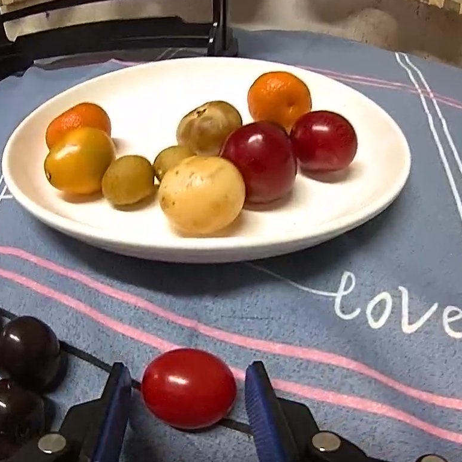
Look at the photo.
1. Tell me how wide the red tomato is. Answer in a sentence.
A grasp on the red tomato requires a jaw opening of about 3.1 centimeters.
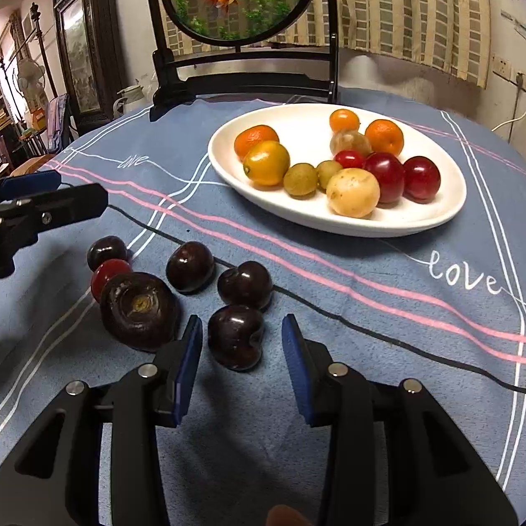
2. Tell me how wide the dark cherry is. Answer in a sentence.
A grasp on the dark cherry requires a jaw opening of about 2.6 centimeters.
